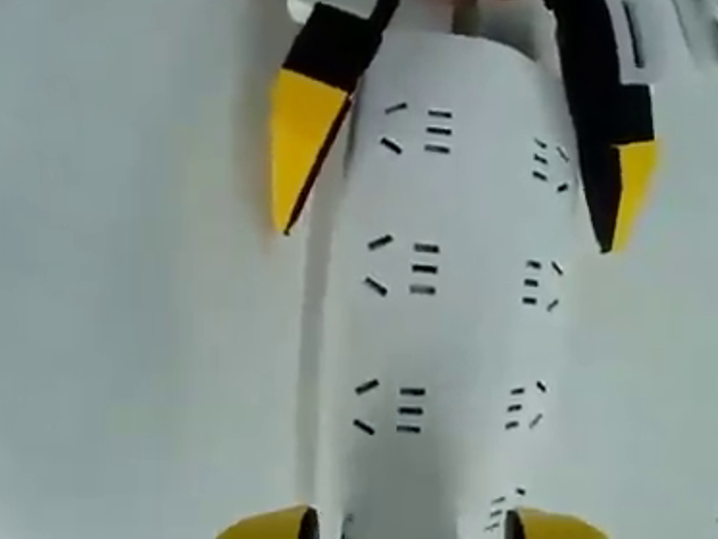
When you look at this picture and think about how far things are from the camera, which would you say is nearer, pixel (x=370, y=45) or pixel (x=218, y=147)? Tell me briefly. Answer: Pixel (x=370, y=45) sits closer.
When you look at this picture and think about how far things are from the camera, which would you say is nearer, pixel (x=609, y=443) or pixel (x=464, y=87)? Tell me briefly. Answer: Pixel (x=464, y=87) sits closer.
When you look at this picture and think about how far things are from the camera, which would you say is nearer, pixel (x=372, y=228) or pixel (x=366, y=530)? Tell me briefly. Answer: Pixel (x=366, y=530) sits closer.
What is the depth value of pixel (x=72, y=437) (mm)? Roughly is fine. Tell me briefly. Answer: About 130 mm from the camera.
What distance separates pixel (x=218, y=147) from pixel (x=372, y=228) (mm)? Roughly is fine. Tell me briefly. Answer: I'd say 68 mm.
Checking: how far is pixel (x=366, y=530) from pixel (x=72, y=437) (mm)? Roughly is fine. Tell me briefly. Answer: Straight line: 130 mm.
